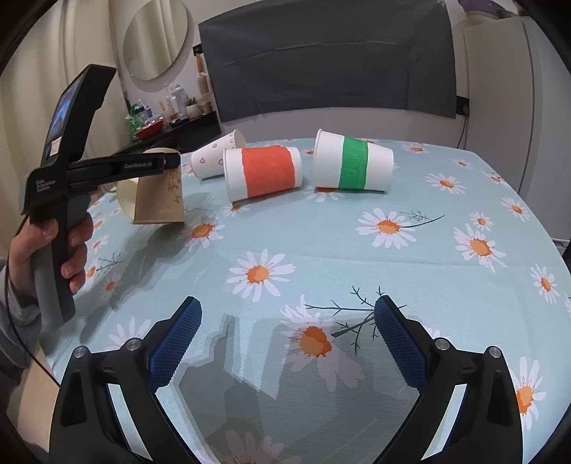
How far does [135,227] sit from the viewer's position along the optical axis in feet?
0.919

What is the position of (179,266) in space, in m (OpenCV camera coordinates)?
(-0.105, 0.028, 0.202)

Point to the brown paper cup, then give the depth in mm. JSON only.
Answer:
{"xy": [160, 200], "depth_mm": 210}

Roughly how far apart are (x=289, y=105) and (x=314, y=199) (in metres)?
0.822

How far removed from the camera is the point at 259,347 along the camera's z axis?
5.12 inches

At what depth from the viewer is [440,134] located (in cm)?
72.1

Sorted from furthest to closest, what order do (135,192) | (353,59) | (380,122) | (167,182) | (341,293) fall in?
(380,122) > (353,59) > (135,192) > (167,182) > (341,293)

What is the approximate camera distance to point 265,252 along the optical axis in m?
0.198

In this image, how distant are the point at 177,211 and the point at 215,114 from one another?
1.004 metres

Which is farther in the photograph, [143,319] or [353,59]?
[353,59]

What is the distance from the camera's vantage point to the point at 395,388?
93 millimetres

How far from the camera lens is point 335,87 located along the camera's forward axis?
751mm

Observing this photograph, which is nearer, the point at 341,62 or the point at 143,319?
the point at 143,319

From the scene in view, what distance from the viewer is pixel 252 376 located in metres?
0.115

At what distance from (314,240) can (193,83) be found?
117.5 centimetres

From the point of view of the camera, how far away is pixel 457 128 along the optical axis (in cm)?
66.7

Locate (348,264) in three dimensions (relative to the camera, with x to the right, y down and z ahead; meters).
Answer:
(0.052, 0.022, 0.172)

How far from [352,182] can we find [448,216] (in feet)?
0.398
